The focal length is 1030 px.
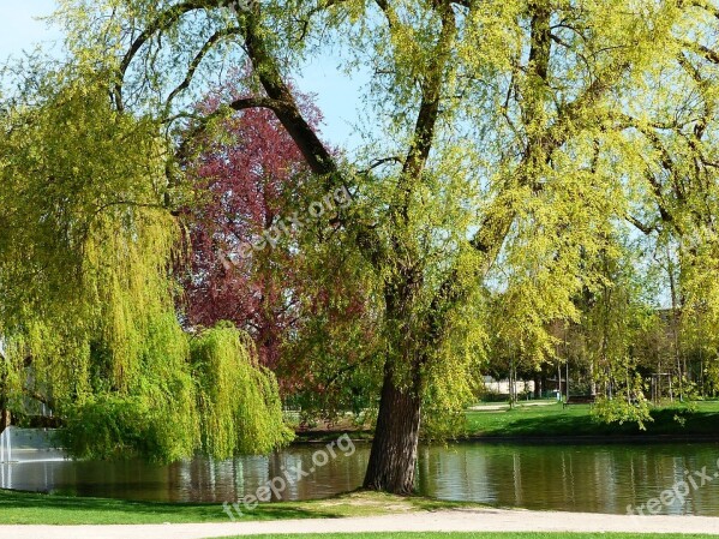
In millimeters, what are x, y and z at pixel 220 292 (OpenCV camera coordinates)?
(-4057, 665, 30015)

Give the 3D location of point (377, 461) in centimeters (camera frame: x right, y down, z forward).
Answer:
(31, 329, 1778)

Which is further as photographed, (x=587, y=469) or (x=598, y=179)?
(x=587, y=469)

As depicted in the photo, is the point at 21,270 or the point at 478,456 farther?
the point at 478,456

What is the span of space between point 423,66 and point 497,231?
102 inches

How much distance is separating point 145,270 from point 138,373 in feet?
8.41

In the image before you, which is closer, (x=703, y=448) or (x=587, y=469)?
(x=587, y=469)

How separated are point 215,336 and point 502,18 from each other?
11.0 metres

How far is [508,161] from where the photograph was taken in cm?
1475

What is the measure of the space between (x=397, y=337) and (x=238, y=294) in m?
15.3

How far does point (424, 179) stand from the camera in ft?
49.4

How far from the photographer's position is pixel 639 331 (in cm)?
1714

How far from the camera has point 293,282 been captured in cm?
1663

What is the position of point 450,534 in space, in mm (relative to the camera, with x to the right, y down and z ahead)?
(1115, 3247, 12721)

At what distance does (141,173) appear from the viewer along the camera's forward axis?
50.3 ft

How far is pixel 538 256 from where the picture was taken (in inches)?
562

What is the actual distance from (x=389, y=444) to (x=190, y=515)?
3.87 m

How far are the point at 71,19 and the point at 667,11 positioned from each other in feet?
29.4

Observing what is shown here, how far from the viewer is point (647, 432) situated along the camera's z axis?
37456mm

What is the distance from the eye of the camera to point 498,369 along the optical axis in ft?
213

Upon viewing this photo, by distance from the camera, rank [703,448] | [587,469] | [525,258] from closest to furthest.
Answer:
[525,258] → [587,469] → [703,448]

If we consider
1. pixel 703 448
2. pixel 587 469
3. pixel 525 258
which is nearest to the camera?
pixel 525 258

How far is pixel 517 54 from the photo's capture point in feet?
49.0
